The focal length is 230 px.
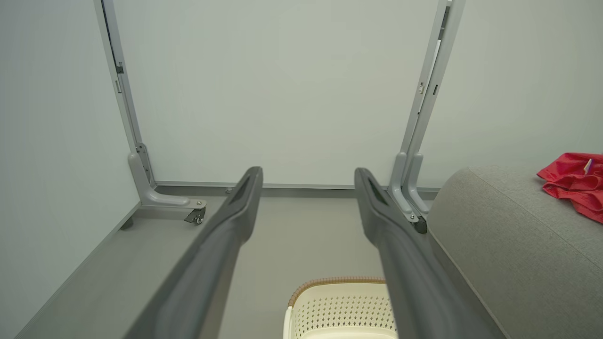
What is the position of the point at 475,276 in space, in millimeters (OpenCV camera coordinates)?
(394, 259, 506)

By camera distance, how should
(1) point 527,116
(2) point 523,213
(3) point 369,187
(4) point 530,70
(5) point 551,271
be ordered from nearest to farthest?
(3) point 369,187 → (5) point 551,271 → (2) point 523,213 → (4) point 530,70 → (1) point 527,116

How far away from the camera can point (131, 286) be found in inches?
22.79

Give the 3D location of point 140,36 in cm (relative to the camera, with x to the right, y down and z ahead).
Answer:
(-46.3, -36.4, 64.3)

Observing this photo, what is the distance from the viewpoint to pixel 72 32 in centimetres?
46.0

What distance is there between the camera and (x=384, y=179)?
0.93 metres

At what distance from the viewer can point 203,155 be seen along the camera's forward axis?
0.83m

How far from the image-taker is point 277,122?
0.80m

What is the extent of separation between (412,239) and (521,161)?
122.5 cm

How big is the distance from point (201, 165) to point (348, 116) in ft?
1.84

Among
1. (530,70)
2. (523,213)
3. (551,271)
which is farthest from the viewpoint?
(530,70)

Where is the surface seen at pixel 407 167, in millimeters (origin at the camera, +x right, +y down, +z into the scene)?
(419, 22, 909)

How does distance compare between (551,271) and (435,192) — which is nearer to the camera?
(551,271)

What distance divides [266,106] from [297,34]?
9.35 inches

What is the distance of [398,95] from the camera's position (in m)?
0.79

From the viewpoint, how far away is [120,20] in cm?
62.1

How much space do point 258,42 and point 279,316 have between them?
0.74 metres

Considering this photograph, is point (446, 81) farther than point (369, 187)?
Yes

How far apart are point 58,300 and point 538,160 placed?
1702mm

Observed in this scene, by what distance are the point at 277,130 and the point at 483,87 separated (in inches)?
28.98

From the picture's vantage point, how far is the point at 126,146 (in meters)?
0.67

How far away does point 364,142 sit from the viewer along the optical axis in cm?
85.7
